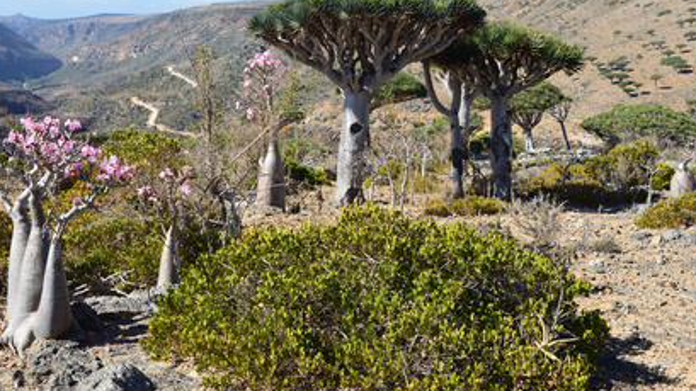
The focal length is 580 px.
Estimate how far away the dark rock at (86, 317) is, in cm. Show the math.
Edge pixels: (73, 301), (98, 331)
True span ≈ 33.2 cm
Span in pixels = √((98 − 73)² + (331 − 301)²) = 39 px
Distance = focal length × true span / span in pixels = 580 × 33.2 / 39 = 493.7 cm
